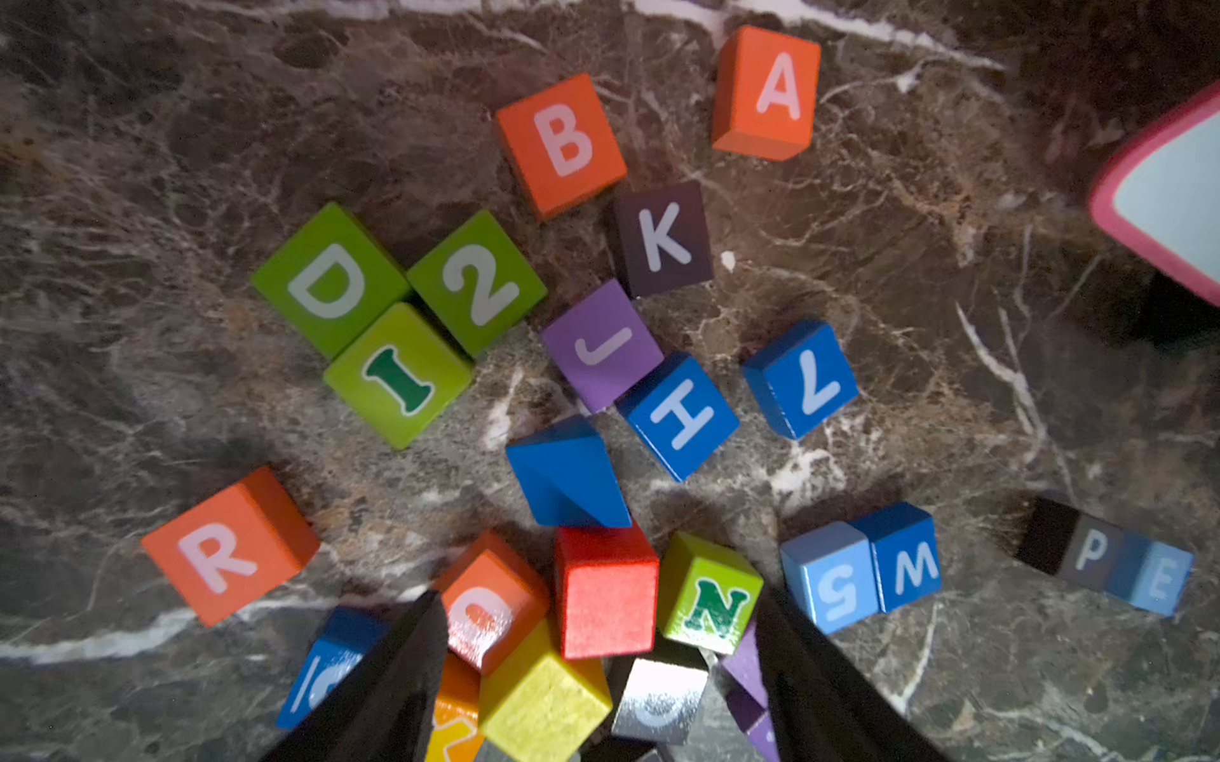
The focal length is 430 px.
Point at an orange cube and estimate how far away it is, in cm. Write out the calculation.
Location: (769, 61)
Endpoints: (717, 88), (815, 99)
Size in pixels = √((815 − 717)² + (99 − 88)²) = 99 px
Actual size ≈ 3.2 cm
Depth = focal length × actual size ÷ size in pixels = 430 × 3.2 ÷ 99 = 13.9 cm
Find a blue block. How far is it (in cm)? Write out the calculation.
Location: (798, 376)
Endpoints: (774, 341), (829, 415)
Size in pixels = √((829 − 774)² + (415 − 341)²) = 92 px
Actual size ≈ 3.2 cm
Depth = focal length × actual size ÷ size in pixels = 430 × 3.2 ÷ 92 = 15.0 cm
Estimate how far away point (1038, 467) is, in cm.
19.6
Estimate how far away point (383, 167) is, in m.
0.13
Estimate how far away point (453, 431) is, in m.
0.14
